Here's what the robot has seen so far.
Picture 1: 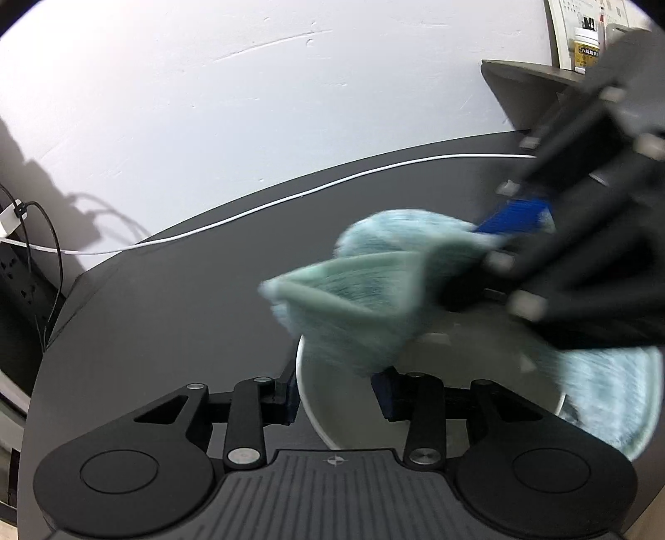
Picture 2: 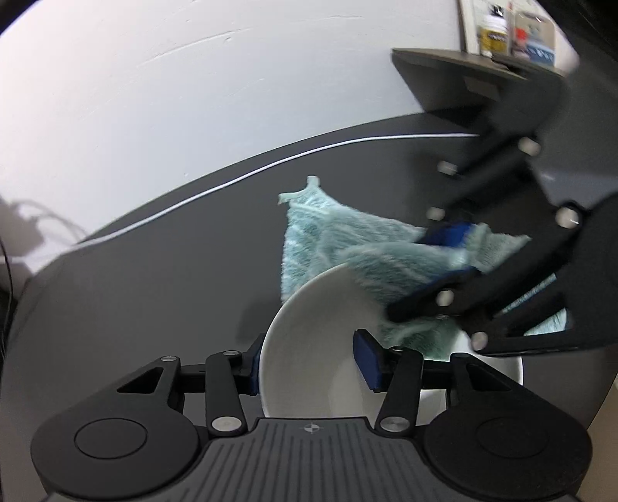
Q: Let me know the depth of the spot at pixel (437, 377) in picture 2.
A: 3.5 inches
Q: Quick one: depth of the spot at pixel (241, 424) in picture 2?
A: 2.4 inches
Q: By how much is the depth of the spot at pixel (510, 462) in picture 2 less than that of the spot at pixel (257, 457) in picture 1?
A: 0.8 inches
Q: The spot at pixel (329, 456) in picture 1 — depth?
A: 2.4 inches
